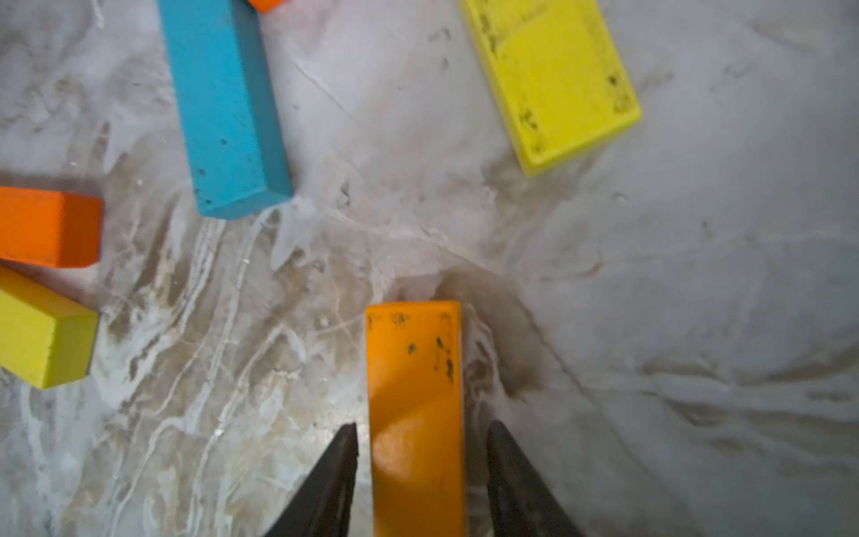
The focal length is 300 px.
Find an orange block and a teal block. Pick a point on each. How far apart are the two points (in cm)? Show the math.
Orange block: at (414, 372), depth ≈ 8.3 cm
Teal block: at (223, 106), depth ≈ 10.0 cm
Offset across the image ≈ 10.0 cm
Depth offset = 10.0 - 8.3 = 1.7 cm
Total distance = √(offset across the image² + depth offset²) = √(10.0² + 1.7²) = 10.1 cm
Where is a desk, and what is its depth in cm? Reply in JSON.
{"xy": [697, 279], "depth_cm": 8.4}
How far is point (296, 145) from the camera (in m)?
0.111
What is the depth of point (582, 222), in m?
0.090
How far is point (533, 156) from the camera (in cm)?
8.0
